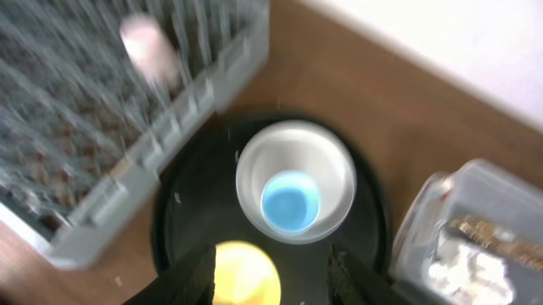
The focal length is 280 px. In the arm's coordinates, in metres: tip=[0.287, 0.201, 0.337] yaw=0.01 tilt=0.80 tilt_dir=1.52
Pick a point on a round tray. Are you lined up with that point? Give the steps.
Round tray: at (200, 219)
Going straight down, the gripper lands at: (254, 257)
Gap right in the picture ≈ -0.084 m
Gap up in the picture ≈ 0.055 m
Picture right, in the arm's axes = (cos(yaw), sin(yaw)) = (cos(0.01), sin(0.01)) = (1.000, 0.010)
Picture up, in the arm's axes = (-sin(yaw), cos(yaw)) = (-0.010, 1.000)
Move = gap right × picture right + gap up × picture up = -0.084 × (1.000, 0.010) + 0.055 × (-0.010, 1.000) = (-0.085, 0.054) m
Goal = tip + move = (0.287, 0.201) + (-0.085, 0.054) = (0.202, 0.255) m
Distance to move = √((-0.085)² + 0.054²) = 0.101 m
Lined up (within 0.02 m)? 0.101 ≥ 0.02, so no
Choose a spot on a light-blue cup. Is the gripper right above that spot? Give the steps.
Light-blue cup: at (291, 196)
Going straight down, the gripper lands at: (254, 257)
Gap right in the picture ≈ 0.057 m
Gap up in the picture ≈ 0.093 m
Picture right, in the arm's axes = (cos(yaw), sin(yaw)) = (cos(0.01), sin(0.01)) = (1.000, 0.010)
Picture up, in the arm's axes = (-sin(yaw), cos(yaw)) = (-0.010, 1.000)
Move = gap right × picture right + gap up × picture up = 0.057 × (1.000, 0.010) + 0.093 × (-0.010, 1.000) = (0.056, 0.094) m
Goal = tip + move = (0.287, 0.201) + (0.056, 0.094) = (0.343, 0.295) m
Distance to move = √(0.056² + 0.094²) = 0.109 m
Lined up (within 0.02 m)? 0.109 ≥ 0.02, so no
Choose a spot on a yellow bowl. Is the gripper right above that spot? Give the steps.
Yellow bowl: at (248, 285)
Going straight down, the gripper lands at: (254, 257)
Gap right in the picture ≈ -0.007 m
Gap up in the picture ≈ -0.038 m
Picture right, in the arm's axes = (cos(yaw), sin(yaw)) = (cos(0.01), sin(0.01)) = (1.000, 0.010)
Picture up, in the arm's axes = (-sin(yaw), cos(yaw)) = (-0.010, 1.000)
Move = gap right × picture right + gap up × picture up = -0.007 × (1.000, 0.010) + (-0.038) × (-0.010, 1.000) = (-0.007, -0.038) m
Goal = tip + move = (0.287, 0.201) + (-0.007, -0.038) = (0.280, 0.163) m
Distance to move = √((-0.007)² + (-0.038)²) = 0.039 m
Lined up (within 0.02 m)? 0.039 ≥ 0.02, so no
